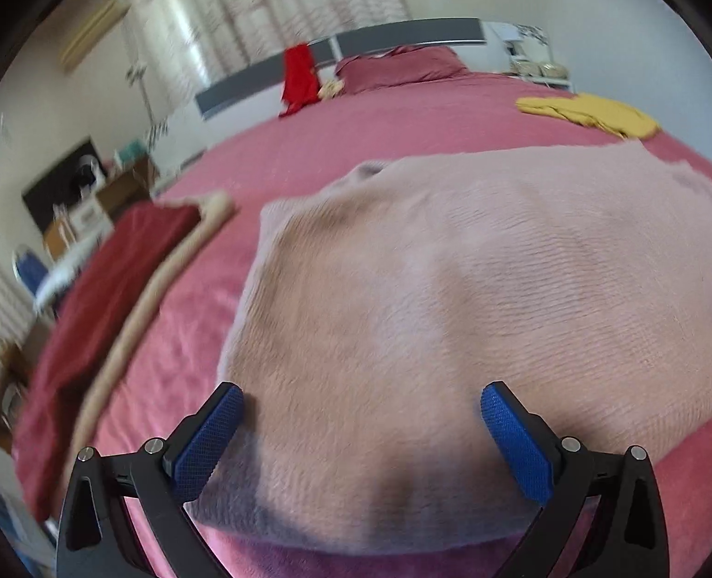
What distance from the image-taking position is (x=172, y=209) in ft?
0.97

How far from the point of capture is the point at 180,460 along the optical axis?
55 mm

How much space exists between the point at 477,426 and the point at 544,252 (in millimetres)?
93

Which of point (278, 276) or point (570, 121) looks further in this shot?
point (570, 121)

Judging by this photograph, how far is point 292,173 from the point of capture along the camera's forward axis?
1.256 ft

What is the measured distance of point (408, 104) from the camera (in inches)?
23.10

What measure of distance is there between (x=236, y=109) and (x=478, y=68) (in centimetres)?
162.3

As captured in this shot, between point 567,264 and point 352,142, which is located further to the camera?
point 352,142

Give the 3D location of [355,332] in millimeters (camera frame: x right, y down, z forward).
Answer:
(0, 19, 125)

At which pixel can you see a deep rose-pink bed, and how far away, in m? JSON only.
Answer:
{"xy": [362, 132], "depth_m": 0.460}

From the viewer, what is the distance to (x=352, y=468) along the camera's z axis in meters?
0.08

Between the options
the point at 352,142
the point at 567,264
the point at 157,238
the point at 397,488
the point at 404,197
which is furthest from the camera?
the point at 352,142

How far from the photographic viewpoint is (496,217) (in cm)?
15.0

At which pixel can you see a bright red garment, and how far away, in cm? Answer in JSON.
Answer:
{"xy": [298, 83], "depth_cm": 138.9}

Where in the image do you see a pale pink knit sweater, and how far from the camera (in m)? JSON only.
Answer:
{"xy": [454, 289], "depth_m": 0.127}

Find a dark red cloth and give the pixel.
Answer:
(107, 284)

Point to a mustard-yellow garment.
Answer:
[593, 114]

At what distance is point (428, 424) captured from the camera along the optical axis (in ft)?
0.30

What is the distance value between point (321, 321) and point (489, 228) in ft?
0.34

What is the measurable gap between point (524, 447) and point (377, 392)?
0.06 metres

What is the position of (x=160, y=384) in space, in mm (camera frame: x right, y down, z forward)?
(-144, 68, 167)

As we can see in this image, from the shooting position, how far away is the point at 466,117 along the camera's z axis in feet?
1.31
